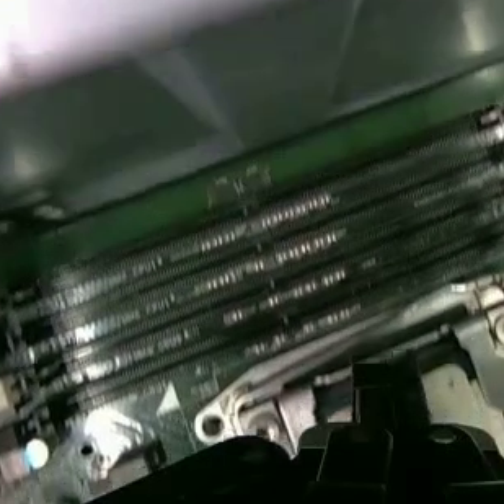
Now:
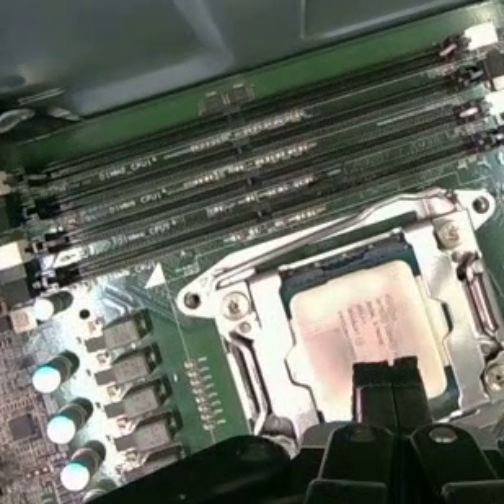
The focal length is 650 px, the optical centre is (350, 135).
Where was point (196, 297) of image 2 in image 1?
[217, 422]
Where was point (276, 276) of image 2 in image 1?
[309, 392]
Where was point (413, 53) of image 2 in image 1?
[451, 121]
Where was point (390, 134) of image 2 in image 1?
[431, 216]
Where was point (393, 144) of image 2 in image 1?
[435, 227]
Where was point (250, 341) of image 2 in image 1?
hidden
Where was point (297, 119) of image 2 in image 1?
[323, 206]
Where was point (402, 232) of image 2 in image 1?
[451, 330]
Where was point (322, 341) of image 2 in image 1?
hidden
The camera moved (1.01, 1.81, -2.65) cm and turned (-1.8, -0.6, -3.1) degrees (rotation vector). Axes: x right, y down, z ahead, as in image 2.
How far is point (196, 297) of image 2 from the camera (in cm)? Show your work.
In image 1: (217, 422)
Lens distortion: small
With the camera's turn undone = (217, 422) rotated by (1.8, 0.6, 3.1) degrees = (211, 390)
Shift in y = 390 - 297 = 93 px
Pixels from centre = 390 - 135 = 255 px
Depth = (focal length × move down - pixels from centre × move ahead) / shift = (650 × 1.81 - 255 × (-2.65)) / 93 = (1176.5 - (-675.75)) / 93 = 1852.25 / 93 = 19.9 cm
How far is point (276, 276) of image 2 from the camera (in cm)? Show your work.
In image 1: (309, 392)
Lens distortion: small
With the camera's turn undone = (309, 392) rotated by (1.8, 0.6, 3.1) degrees = (303, 366)
Shift in y = 366 - 276 = 90 px
Pixels from centre = 366 - 135 = 231 px
Depth = (focal length × move down - pixels from centre × move ahead) / shift = (650 × 1.81 - 231 × (-2.65)) / 90 = (1176.5 - (-612.15)) / 90 = 1788.65 / 90 = 19.9 cm
